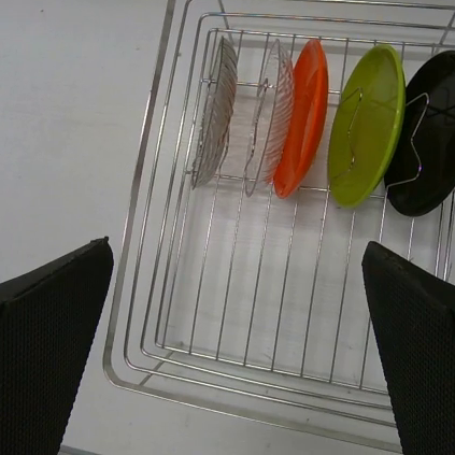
Q: Would the orange plate at (308,121) have to move rightward in the picture to reach its centre?
A: No.
Q: On which side should I place a label so it stays clear of the black plate at (445,137), left or right?
A: Left.
